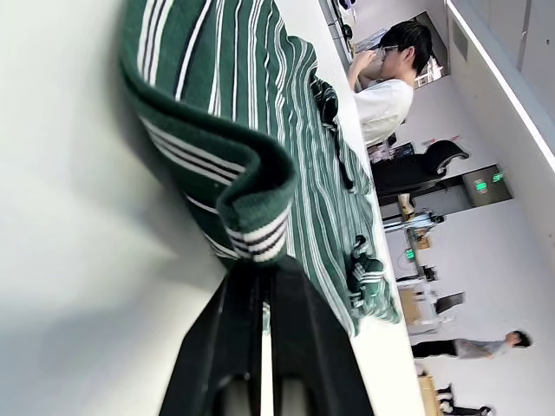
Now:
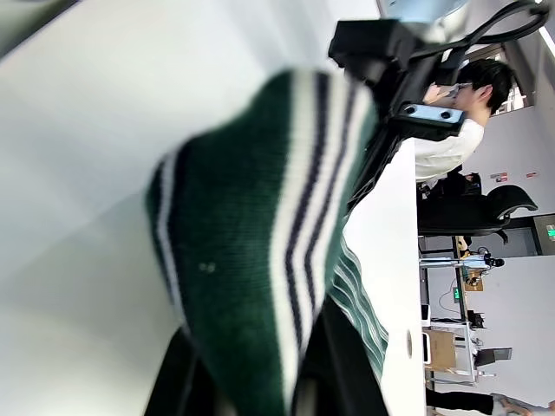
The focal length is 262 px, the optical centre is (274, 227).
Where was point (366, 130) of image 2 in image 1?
moved
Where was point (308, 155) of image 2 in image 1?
moved
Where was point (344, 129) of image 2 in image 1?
moved
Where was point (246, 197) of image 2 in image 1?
moved
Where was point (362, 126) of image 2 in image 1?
moved
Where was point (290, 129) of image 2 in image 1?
moved
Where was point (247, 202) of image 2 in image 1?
moved
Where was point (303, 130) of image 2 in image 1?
moved
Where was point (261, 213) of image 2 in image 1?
moved
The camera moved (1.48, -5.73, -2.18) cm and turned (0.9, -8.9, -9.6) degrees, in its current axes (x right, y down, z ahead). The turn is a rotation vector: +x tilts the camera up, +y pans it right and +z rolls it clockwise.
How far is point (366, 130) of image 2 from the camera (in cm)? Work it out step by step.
In image 1: it moved, so can't triangulate
Depth ~ 7.5 cm
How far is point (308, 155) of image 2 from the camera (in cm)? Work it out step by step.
In image 1: it moved, so can't triangulate
Depth ~ 6.4 cm
